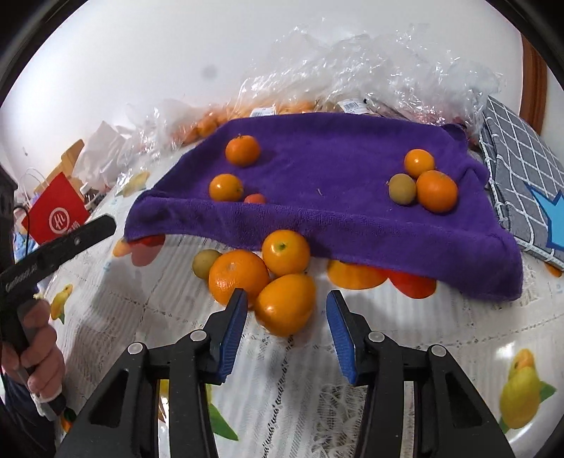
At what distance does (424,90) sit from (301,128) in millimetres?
212

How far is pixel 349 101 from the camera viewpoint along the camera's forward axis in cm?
28.3

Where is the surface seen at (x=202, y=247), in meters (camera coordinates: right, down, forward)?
(-0.076, 0.007, 0.186)

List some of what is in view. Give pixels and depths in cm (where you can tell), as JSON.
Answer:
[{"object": "green fruit", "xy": [402, 189], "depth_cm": 16.1}, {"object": "red fruit", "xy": [255, 198]}, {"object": "towel", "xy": [334, 158], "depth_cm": 23.6}]

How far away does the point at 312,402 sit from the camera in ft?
0.311

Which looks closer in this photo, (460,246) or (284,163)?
(460,246)

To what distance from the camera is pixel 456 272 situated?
11.3cm

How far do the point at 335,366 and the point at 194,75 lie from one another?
0.592m

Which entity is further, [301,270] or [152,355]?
[301,270]

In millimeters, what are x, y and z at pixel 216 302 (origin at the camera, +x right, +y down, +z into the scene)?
(-51, 46, 147)

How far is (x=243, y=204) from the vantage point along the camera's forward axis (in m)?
0.151

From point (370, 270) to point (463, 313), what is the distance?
7.9cm

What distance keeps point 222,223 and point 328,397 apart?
0.465ft

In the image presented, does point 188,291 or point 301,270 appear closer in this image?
point 301,270

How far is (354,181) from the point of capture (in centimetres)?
20.4

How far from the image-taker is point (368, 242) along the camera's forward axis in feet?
0.432

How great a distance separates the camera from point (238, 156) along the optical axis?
238 mm

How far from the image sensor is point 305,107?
1.042 ft
